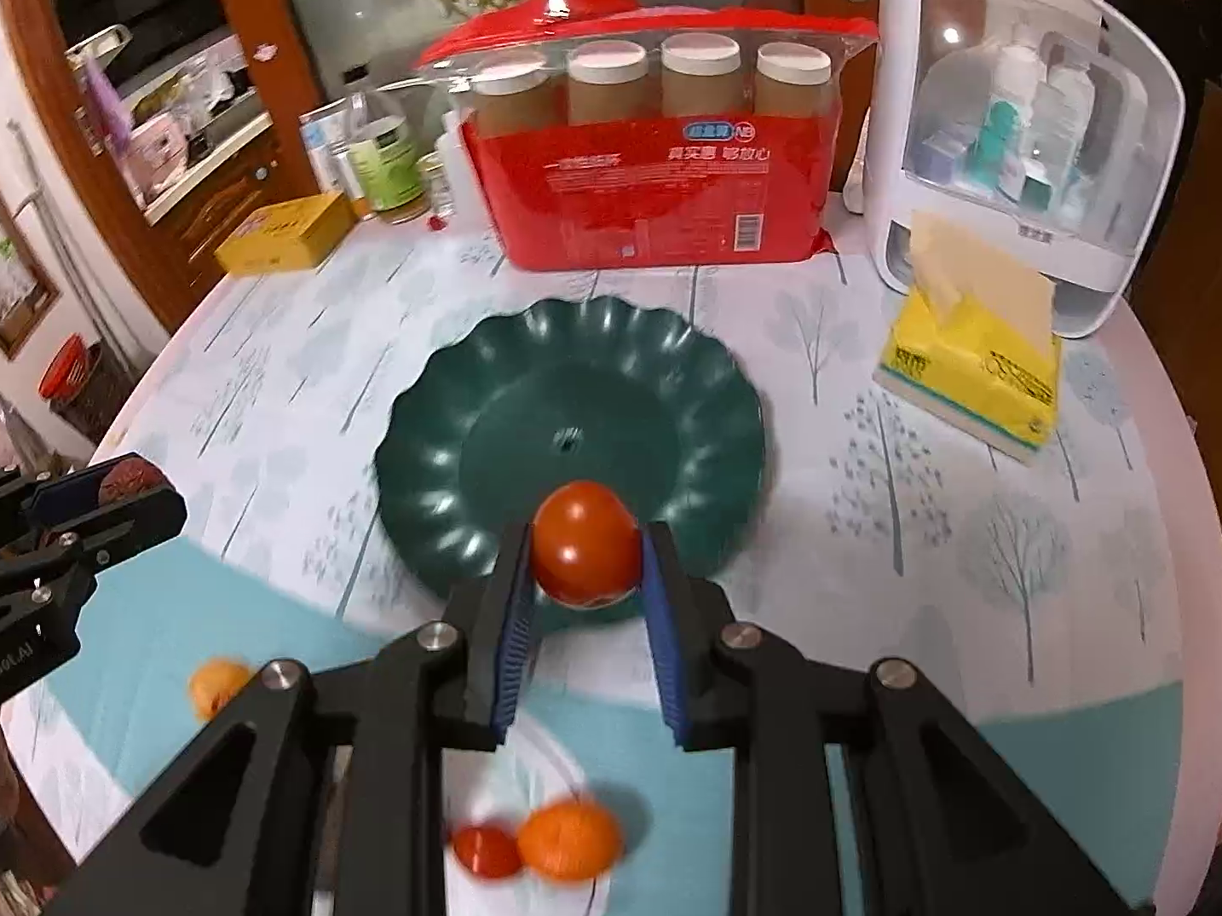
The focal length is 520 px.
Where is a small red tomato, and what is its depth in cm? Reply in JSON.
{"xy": [585, 538], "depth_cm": 11.3}
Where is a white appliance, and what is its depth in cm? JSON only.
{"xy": [955, 39], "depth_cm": 22.8}
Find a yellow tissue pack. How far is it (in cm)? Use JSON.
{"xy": [974, 350], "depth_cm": 26.2}
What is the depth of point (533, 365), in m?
0.372
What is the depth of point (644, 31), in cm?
28.9
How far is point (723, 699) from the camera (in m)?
0.065
